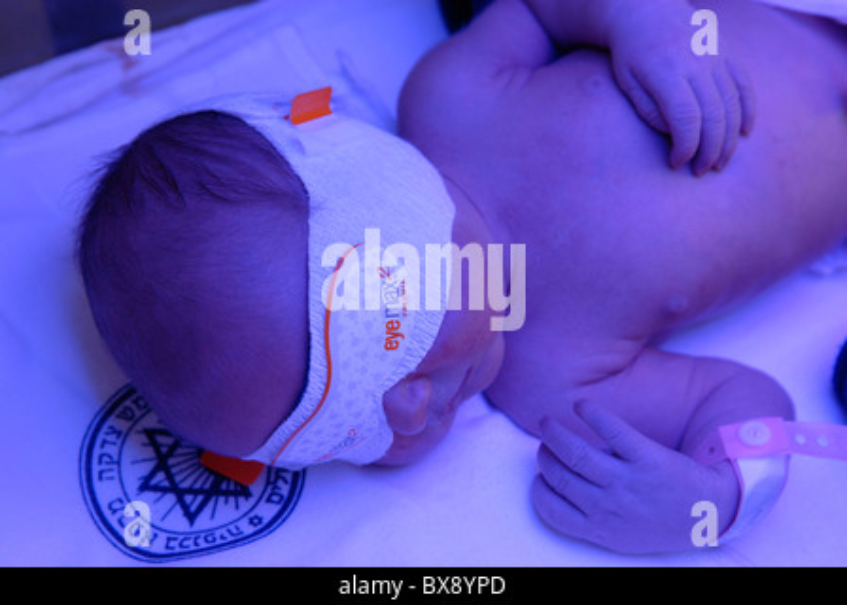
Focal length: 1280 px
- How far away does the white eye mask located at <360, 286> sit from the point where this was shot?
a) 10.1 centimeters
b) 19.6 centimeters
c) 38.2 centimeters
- c
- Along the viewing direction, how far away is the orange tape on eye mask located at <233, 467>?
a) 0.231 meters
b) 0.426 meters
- b
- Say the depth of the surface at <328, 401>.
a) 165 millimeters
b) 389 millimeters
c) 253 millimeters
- b
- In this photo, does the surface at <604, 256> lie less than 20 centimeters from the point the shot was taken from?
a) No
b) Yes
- a
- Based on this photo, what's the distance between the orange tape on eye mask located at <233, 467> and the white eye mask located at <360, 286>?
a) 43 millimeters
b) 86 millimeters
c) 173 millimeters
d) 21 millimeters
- b
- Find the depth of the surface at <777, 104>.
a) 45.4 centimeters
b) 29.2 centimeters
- a
